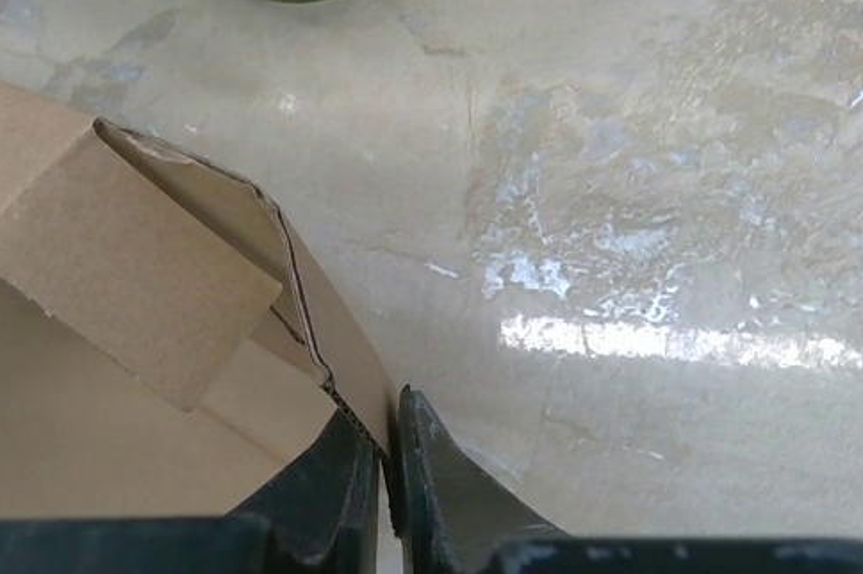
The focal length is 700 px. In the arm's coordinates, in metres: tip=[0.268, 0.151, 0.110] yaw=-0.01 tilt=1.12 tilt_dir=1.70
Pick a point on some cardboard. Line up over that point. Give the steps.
Cardboard: at (134, 344)
Going straight down, the gripper lands at: (389, 403)
Error right in the picture ≈ -0.022 m
Error up in the picture ≈ 0.003 m
Picture right, in the arm's axes = (cos(yaw), sin(yaw)) = (cos(-0.01), sin(-0.01)) = (1.000, -0.010)
Picture up, in the arm's axes = (-sin(yaw), cos(yaw)) = (0.010, 1.000)
Move = error right * picture right + error up * picture up = -0.022 * (1.000, -0.010) + 0.003 * (0.010, 1.000) = (-0.022, 0.003) m
Goal = tip + move = (0.268, 0.151) + (-0.022, 0.003) = (0.246, 0.154) m
Distance to move = sqrt((-0.022)^2 + 0.003^2) = 0.022 m
Lined up before moving (within 0.02 m)? 0.022 >= 0.02, so no
